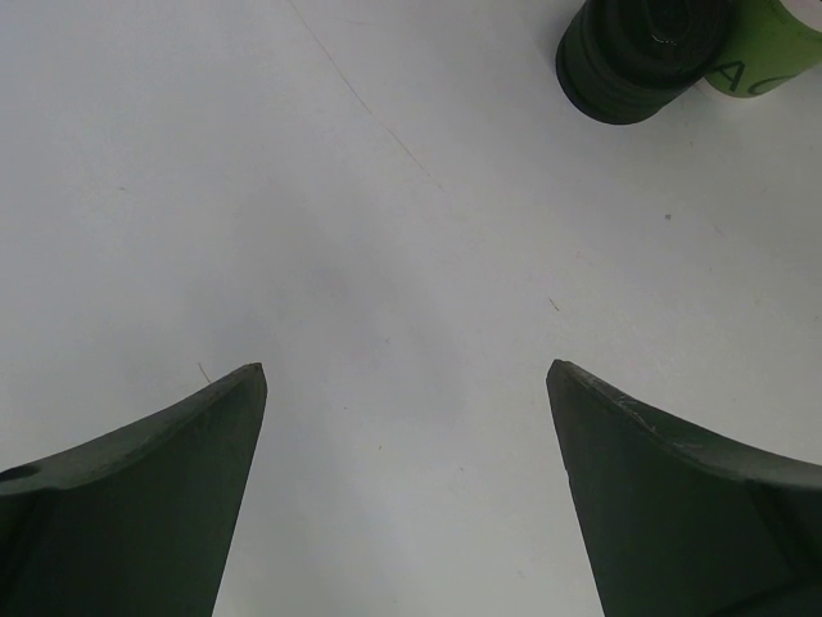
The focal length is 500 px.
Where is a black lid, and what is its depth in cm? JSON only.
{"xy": [629, 54], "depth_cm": 29.9}
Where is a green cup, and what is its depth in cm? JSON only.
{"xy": [775, 41], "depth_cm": 28.1}
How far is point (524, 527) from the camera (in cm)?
33.0
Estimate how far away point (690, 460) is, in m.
0.08
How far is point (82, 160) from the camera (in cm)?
34.4
